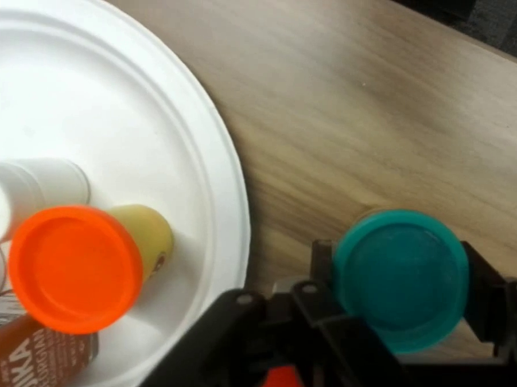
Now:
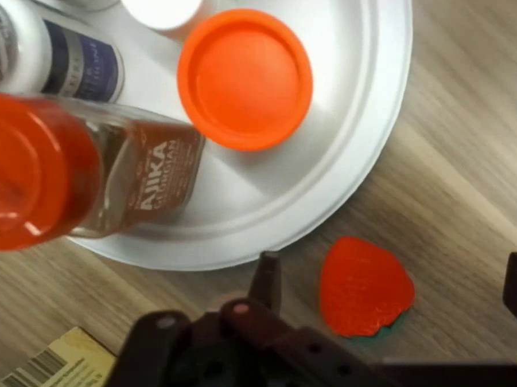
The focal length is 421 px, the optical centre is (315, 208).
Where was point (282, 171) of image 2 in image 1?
[172, 304]
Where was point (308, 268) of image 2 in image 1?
hidden
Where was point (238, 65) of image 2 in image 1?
[66, 255]
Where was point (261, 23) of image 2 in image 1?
[67, 216]
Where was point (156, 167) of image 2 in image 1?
[21, 367]
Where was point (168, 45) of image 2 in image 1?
hidden
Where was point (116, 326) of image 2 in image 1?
out of view
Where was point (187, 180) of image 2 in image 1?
[83, 343]
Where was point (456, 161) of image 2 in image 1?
hidden
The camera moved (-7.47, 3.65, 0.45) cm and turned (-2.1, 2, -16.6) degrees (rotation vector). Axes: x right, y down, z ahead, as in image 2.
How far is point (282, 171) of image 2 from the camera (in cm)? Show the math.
In image 1: (172, 304)
Lens distortion: small
Without the rotation = (172, 304) rotated by (2.1, -2, 16.6) degrees = (137, 242)
Disparity in x = 137 - 282 = -145 px
Pixels from centre = 137 - 315 = -178 px
Depth = (focal length · move right - pixels from centre · move ahead) / disparity = (421 · (-7.47) - (-178) · 0.45) / (-145) = (-3144.87 - (-80.1)) / (-145) = -3064.77 / (-145) = 21.1 cm
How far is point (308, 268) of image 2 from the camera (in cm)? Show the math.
In image 1: hidden, so can't triangulate
Depth by eye ≈ 22.3 cm
